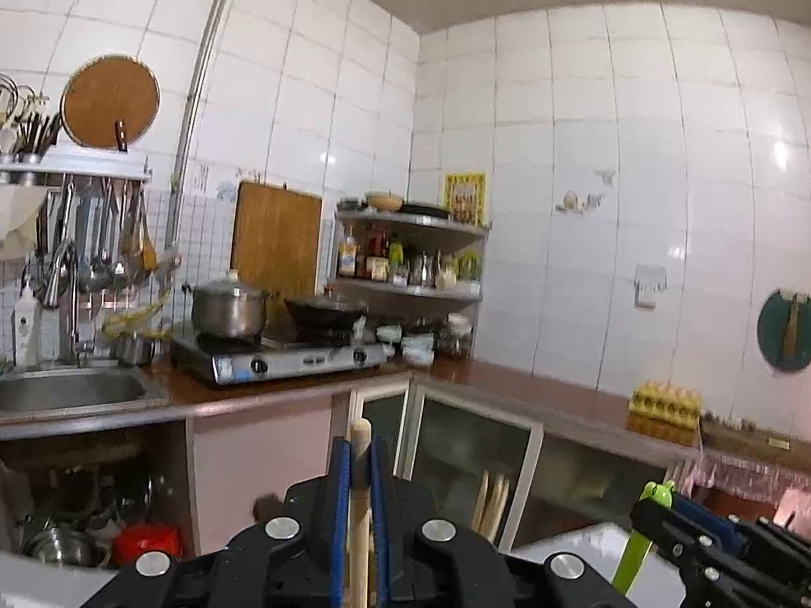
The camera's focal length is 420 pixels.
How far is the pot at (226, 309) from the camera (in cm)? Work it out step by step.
Actual size ≈ 18.7 cm
Opposite edges: (221, 279), (238, 338)
Size in the image = √((238 − 221)² + (338 − 279)²) = 61 px
Depth = focal length × actual size / size in the image = 420 × 18.7 / 61 = 128.8 cm
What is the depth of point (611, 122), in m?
1.431
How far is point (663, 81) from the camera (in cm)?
119.9
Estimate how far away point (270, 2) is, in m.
1.358
